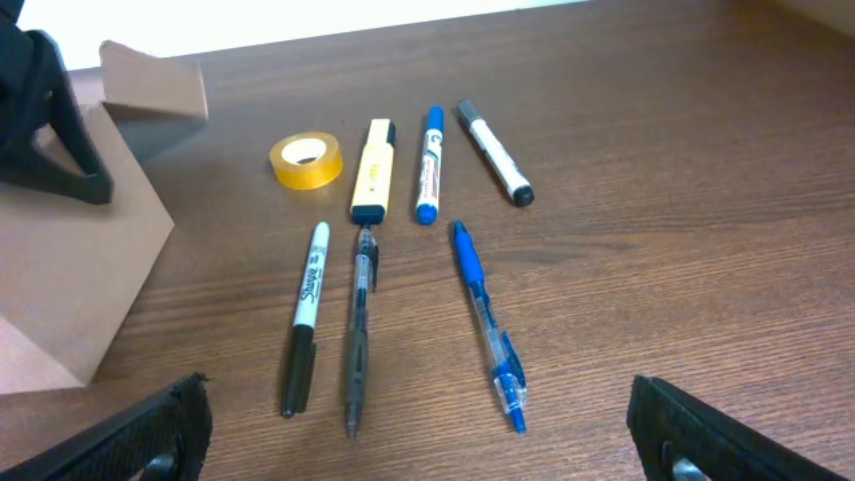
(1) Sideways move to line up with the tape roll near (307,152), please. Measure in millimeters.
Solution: Left by 97 millimeters.
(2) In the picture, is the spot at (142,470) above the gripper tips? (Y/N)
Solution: N.
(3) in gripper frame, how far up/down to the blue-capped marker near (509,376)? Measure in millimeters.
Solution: Down by 85 millimeters.
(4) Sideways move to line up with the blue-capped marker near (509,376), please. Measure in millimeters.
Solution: Right by 43 millimeters.
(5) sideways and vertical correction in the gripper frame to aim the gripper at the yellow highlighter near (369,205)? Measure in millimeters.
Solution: Left by 40 millimeters, down by 35 millimeters.
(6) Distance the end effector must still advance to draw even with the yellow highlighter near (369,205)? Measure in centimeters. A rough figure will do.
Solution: 22 centimeters.
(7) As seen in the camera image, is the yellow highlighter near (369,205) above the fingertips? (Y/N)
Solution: Y.
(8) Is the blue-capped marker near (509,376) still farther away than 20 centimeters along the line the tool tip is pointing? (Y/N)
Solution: N.
